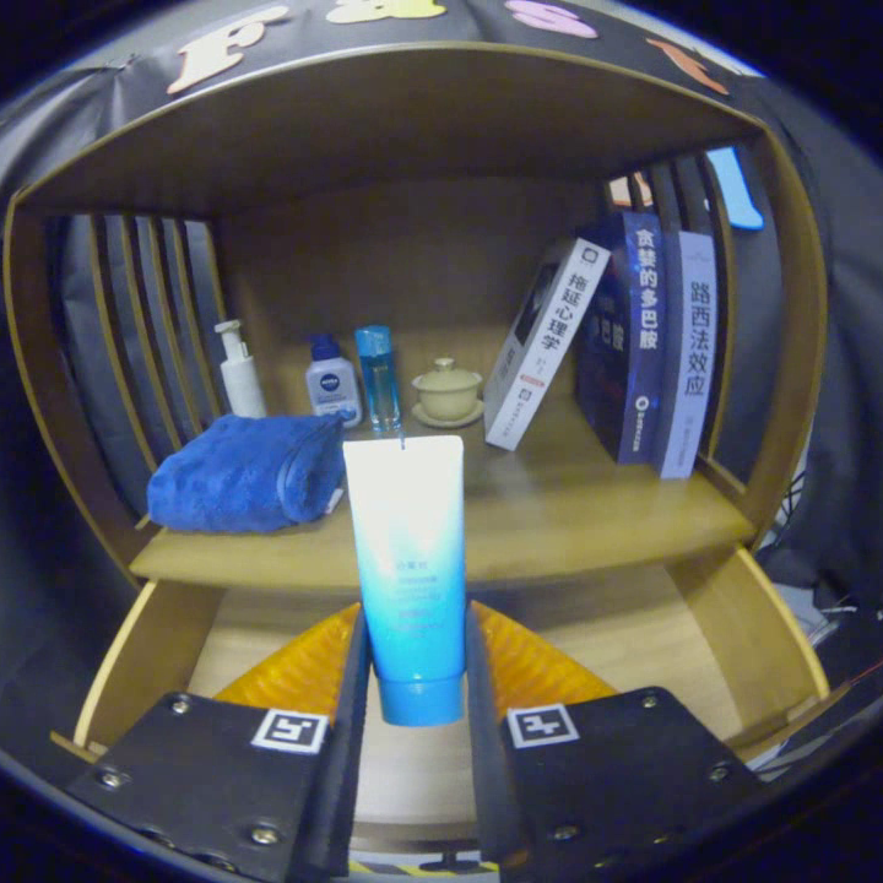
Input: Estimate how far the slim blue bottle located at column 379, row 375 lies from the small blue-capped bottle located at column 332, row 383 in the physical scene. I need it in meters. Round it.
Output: ~0.07 m.
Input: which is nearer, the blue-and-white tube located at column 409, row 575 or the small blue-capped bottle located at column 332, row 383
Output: The blue-and-white tube.
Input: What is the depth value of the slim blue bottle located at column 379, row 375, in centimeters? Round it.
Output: ~45 cm.
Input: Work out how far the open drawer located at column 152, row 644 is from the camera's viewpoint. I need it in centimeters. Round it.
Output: ~25 cm.
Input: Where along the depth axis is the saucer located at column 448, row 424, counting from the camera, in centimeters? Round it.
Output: ~45 cm.
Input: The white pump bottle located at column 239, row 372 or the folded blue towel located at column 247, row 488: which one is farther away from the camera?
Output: The white pump bottle.
